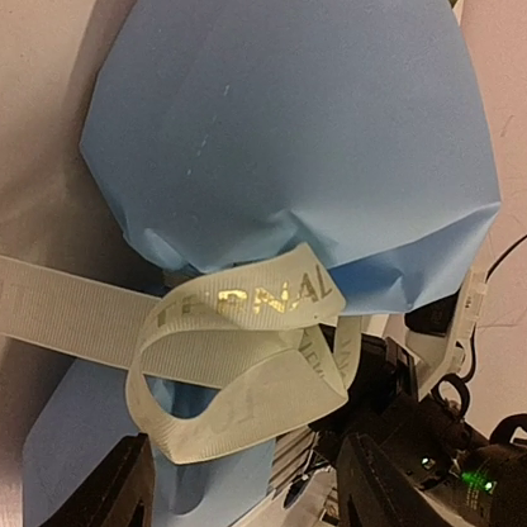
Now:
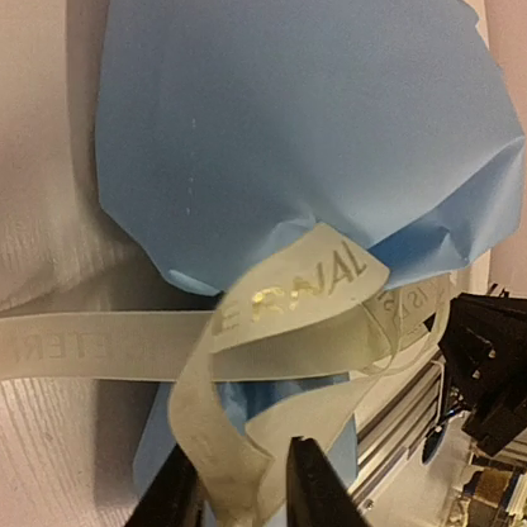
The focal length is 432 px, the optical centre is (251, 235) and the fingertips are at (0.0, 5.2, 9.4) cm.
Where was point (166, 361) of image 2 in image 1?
[106, 341]
